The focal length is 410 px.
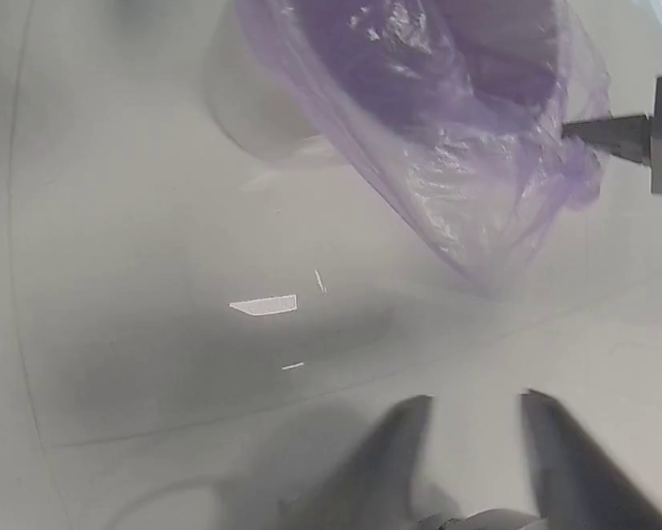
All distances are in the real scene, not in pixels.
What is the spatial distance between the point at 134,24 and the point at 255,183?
18.3 centimetres

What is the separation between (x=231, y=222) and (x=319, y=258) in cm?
9.7

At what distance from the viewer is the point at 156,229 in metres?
0.36

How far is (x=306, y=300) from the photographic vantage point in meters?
0.43

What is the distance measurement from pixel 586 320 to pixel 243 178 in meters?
0.64

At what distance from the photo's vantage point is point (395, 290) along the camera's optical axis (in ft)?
1.58

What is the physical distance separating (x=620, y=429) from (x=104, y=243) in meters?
1.01

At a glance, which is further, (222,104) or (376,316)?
(376,316)

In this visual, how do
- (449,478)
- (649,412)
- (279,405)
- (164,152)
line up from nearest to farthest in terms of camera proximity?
(164,152) < (279,405) < (449,478) < (649,412)

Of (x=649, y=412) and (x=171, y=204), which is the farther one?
(x=649, y=412)

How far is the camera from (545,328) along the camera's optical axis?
61.2 cm

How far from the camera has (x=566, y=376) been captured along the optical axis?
650 mm

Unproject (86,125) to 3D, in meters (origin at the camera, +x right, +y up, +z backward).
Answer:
(-0.211, 0.105, -0.329)

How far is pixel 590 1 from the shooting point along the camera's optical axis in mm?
616

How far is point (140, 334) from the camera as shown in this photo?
0.36 metres

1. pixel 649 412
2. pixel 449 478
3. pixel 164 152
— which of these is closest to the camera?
pixel 164 152

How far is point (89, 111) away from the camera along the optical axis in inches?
12.94

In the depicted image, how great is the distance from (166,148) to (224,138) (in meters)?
0.05

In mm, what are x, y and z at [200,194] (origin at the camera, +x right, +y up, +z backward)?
(-119, 60, -378)

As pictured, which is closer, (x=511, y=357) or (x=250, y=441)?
(x=250, y=441)

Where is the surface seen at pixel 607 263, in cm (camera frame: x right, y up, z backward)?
(52.8, -1.5, -68.6)

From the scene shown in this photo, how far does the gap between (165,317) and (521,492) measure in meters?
0.61

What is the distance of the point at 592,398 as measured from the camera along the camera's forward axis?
0.70m
